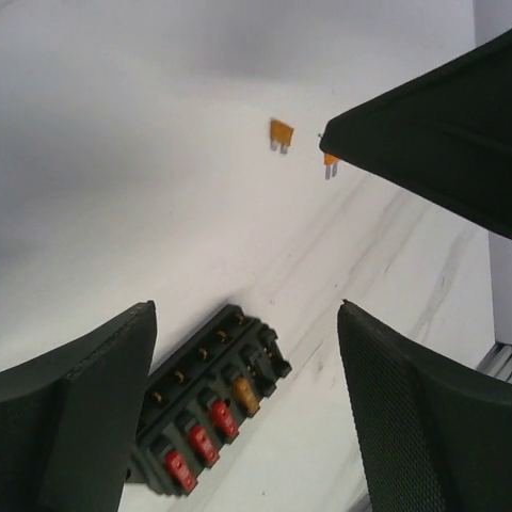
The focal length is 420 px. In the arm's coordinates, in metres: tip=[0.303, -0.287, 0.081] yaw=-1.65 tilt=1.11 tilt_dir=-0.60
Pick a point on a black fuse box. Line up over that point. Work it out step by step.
Black fuse box: at (211, 386)
Spot straight below the gripper: (127, 297)
Gap right in the picture ≈ 0.029 m
Gap up in the picture ≈ -0.044 m
Picture right, in the arm's axes = (cos(yaw), sin(yaw)) = (cos(-1.65), sin(-1.65)) = (-0.079, -0.997)
Picture up, in the arm's axes = (-sin(yaw), cos(yaw)) = (0.997, -0.079)
Move = gap right × picture right + gap up × picture up = 0.029 × (-0.079, -0.997) + (-0.044) × (0.997, -0.079) = (-0.046, -0.025) m
Goal = tip + move = (0.303, -0.287) + (-0.046, -0.025) = (0.257, -0.312) m
Distance to move = √((-0.046)² + (-0.025)²) = 0.052 m
Already lined up (within 0.02 m)? 0.052 ≥ 0.02, so no
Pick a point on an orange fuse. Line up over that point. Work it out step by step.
Orange fuse: at (281, 132)
Spot straight below the gripper: (127, 297)
Gap right in the picture ≈ 0.109 m
Gap up in the picture ≈ 0.103 m
Picture right, in the arm's axes = (cos(yaw), sin(yaw)) = (cos(-1.65), sin(-1.65)) = (-0.079, -0.997)
Picture up, in the arm's axes = (-sin(yaw), cos(yaw)) = (0.997, -0.079)
Move = gap right × picture right + gap up × picture up = 0.109 × (-0.079, -0.997) + 0.103 × (0.997, -0.079) = (0.094, -0.117) m
Goal = tip + move = (0.303, -0.287) + (0.094, -0.117) = (0.397, -0.404) m
Distance to move = √(0.094² + (-0.117)²) = 0.150 m
Already lined up (within 0.02 m)? 0.150 ≥ 0.02, so no
